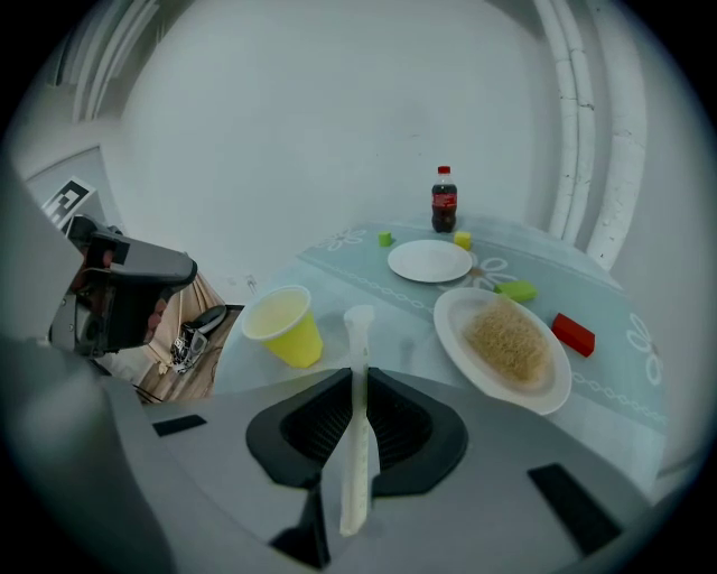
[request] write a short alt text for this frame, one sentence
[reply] A gripper holds a thin white utensil over a table set with plates, a yellow cup and a bottle.
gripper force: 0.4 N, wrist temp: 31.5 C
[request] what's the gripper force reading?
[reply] 0.4 N
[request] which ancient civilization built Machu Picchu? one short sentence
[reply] The Inca built Machu Picchu.
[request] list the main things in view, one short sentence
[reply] A cola bottle, a yellow cup, two white plates, a tan block of what looks like dry noodles, some coloured blocks, and a gripper holding a white utensil.
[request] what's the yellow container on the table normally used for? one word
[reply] Drinking
[request] How far off is pixel [452, 232] from the cola bottle located at [445, 200], in cm? Use a full sentence.
[reply] In the real scene, the cola bottle located at [445, 200] and pixel [452, 232] are separated by 8.7 centimeters, point to point.
